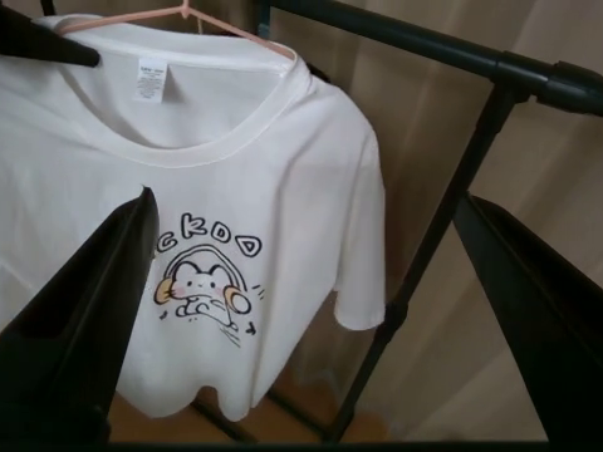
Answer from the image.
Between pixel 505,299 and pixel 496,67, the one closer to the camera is pixel 505,299.
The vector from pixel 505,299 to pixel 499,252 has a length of 16 millimetres.
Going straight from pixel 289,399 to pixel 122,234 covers 1231 millimetres.
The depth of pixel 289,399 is 1229 millimetres.
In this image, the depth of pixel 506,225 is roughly 131 millimetres.
